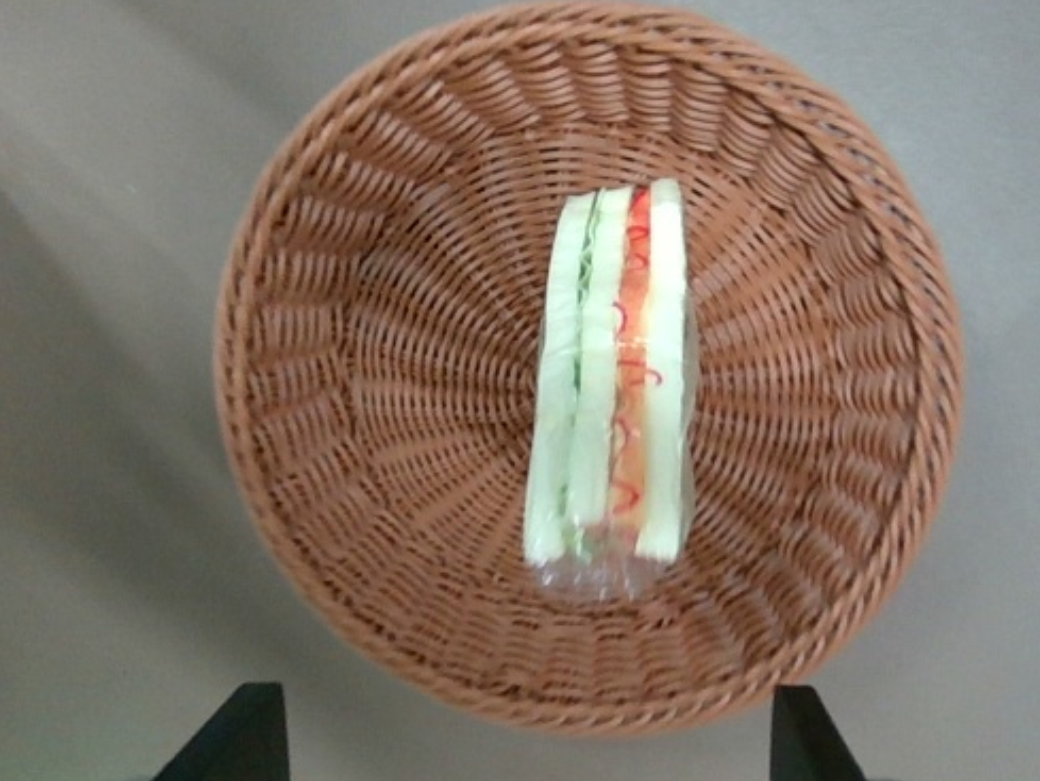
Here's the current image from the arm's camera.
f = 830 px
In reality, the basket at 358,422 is 28.9 cm wide.
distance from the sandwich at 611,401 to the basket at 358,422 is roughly 15.8 cm
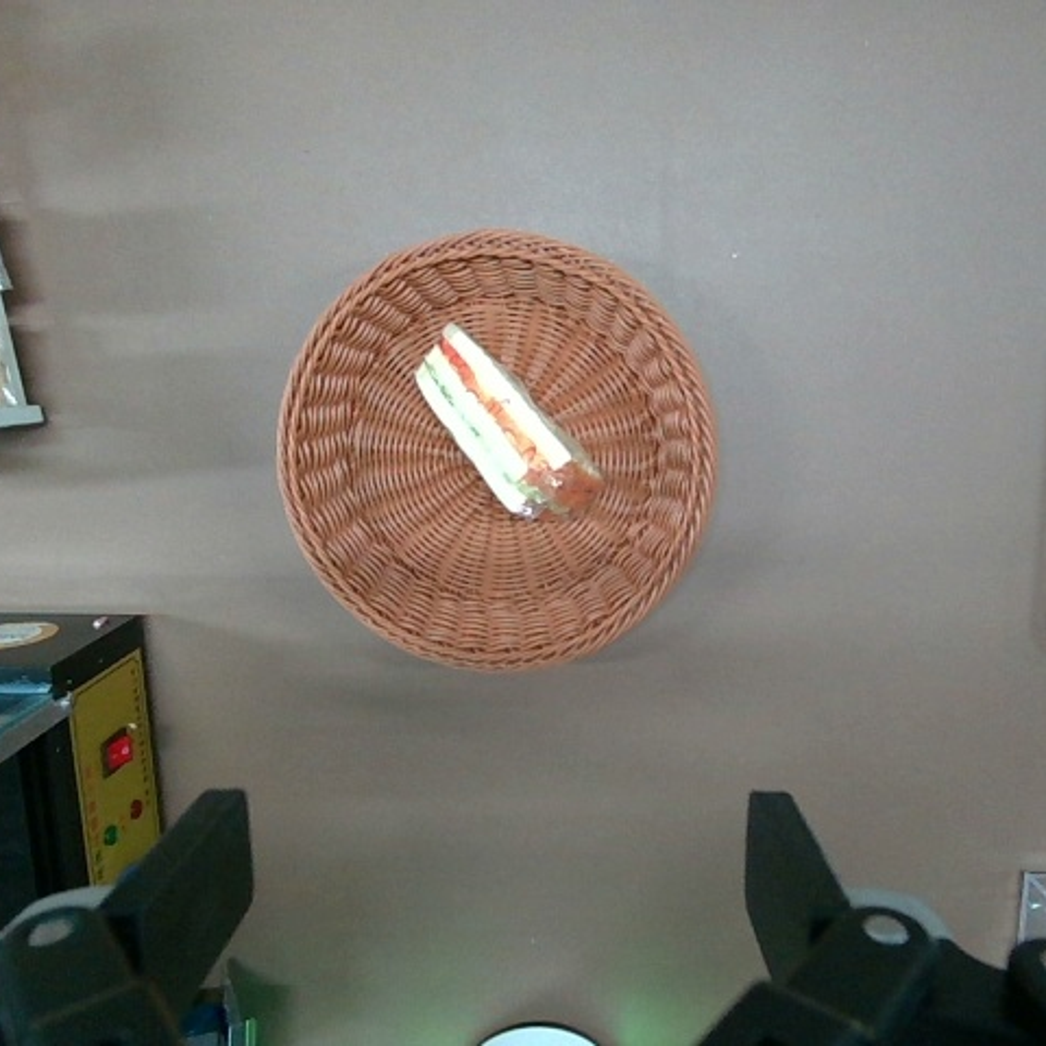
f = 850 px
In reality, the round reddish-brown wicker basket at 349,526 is 29.2 cm wide.
